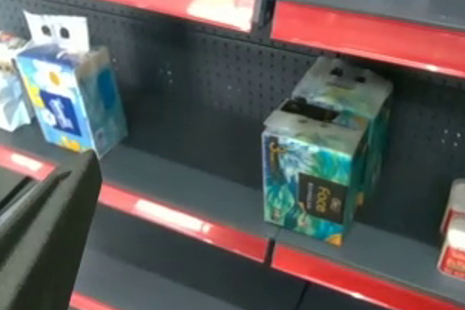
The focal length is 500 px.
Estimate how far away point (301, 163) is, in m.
0.70
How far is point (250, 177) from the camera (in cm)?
90.2
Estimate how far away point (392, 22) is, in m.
0.48
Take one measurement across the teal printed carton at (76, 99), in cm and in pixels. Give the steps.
Real span ~ 15.7 cm
Endpoints: (35, 110), (117, 89)
Span in the image = sqrt((117 - 35)**2 + (110 - 89)**2) = 85 px
